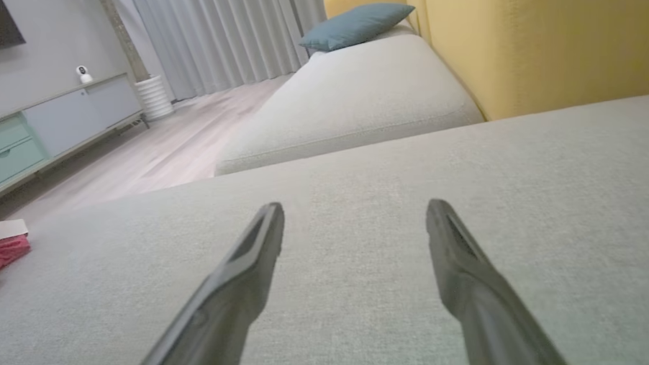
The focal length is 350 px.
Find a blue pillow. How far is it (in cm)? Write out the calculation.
Pixel: (351, 28)
Opposite edges: (307, 47), (406, 5)
Size in the image = √((406 − 307)² + (47 − 5)²) = 108 px
Physical size ≈ 53.0 cm
Depth = focal length × physical size ÷ size in the image = 350 × 53.0 ÷ 108 = 171.8 cm
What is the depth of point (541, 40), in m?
0.51
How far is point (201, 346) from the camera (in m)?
0.07
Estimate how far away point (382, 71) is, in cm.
92.4
